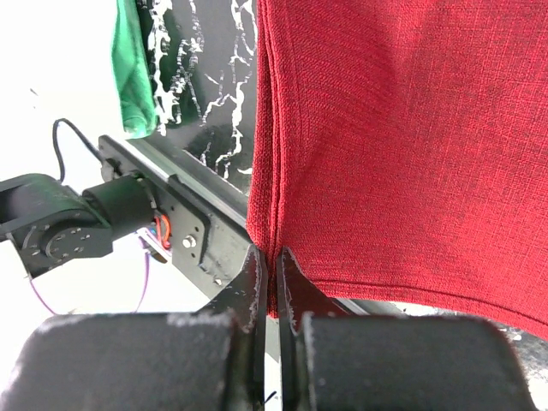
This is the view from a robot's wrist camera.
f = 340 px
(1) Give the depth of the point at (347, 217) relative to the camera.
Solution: roughly 177mm
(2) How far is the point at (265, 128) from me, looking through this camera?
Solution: roughly 134mm
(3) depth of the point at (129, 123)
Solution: roughly 306mm
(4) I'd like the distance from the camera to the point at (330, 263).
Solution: roughly 175mm
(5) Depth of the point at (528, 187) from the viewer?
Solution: roughly 158mm
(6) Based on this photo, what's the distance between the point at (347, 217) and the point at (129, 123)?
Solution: roughly 231mm
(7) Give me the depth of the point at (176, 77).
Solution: roughly 299mm
